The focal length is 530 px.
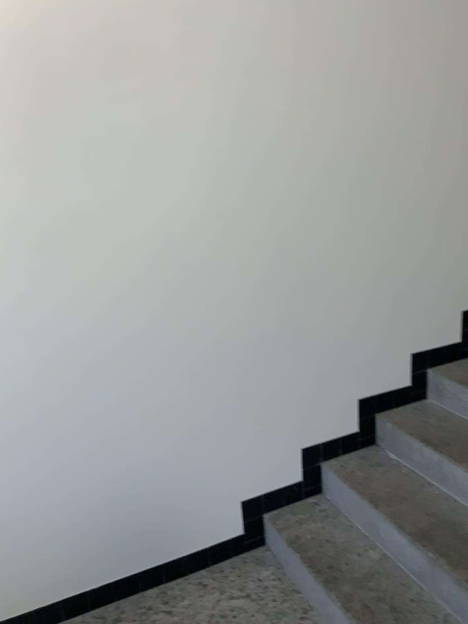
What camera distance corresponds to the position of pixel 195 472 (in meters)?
2.12

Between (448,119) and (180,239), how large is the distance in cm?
129

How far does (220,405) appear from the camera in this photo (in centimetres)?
209

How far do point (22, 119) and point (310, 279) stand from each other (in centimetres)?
118

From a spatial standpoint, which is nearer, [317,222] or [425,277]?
[317,222]

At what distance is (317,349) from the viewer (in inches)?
87.9

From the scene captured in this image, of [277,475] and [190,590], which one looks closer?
[190,590]

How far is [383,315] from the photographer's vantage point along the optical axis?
2339mm

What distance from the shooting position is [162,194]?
181 cm

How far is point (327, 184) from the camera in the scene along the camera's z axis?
6.81 feet

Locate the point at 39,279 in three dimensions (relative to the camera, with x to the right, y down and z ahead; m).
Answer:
(-0.62, -0.10, 1.70)

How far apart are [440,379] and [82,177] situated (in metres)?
1.77

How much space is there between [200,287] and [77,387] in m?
0.55

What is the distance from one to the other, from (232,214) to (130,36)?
661mm

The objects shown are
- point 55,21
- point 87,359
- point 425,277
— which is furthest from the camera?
point 425,277

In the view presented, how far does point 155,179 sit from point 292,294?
0.71 meters

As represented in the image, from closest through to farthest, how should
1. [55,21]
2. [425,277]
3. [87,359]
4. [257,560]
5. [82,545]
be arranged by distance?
[55,21]
[87,359]
[82,545]
[257,560]
[425,277]

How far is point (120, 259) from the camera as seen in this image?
70.8 inches

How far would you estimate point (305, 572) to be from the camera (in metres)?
2.00

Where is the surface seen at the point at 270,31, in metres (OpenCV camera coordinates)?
(0.13, -0.97, 1.84)

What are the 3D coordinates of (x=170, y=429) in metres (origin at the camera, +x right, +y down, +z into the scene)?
(-0.24, 0.45, 2.02)

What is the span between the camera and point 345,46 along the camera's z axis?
6.46ft

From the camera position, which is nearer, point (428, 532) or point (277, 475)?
point (428, 532)
